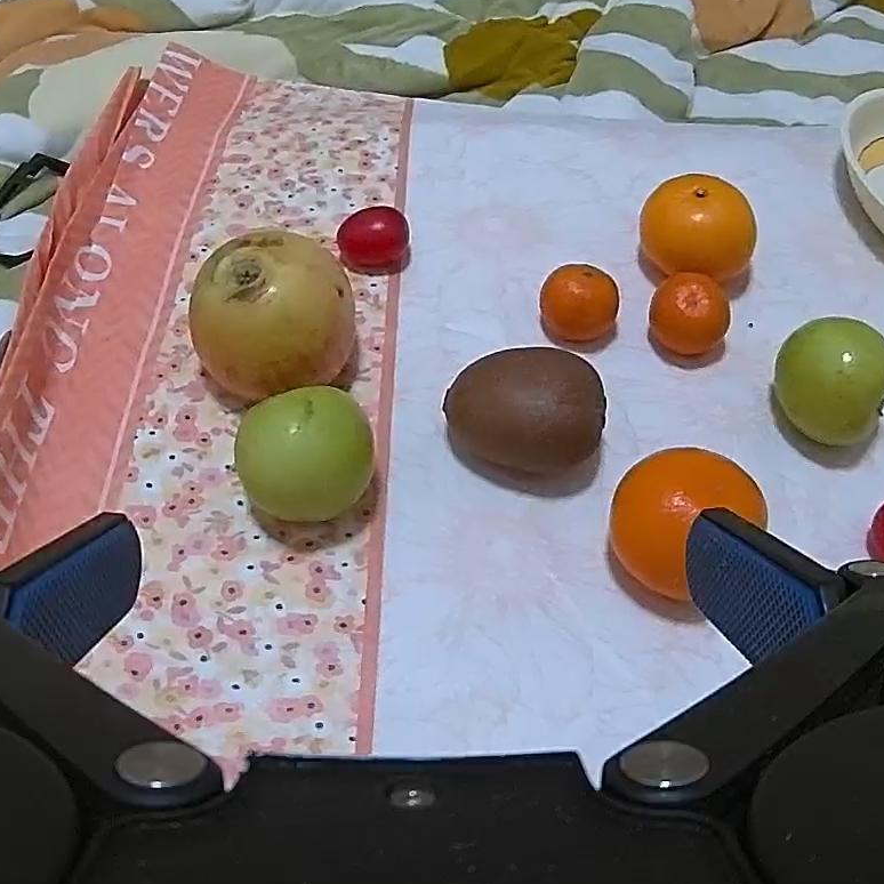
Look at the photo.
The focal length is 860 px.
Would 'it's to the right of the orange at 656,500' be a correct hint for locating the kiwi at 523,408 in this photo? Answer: no
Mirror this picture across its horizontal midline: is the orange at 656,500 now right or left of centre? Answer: right
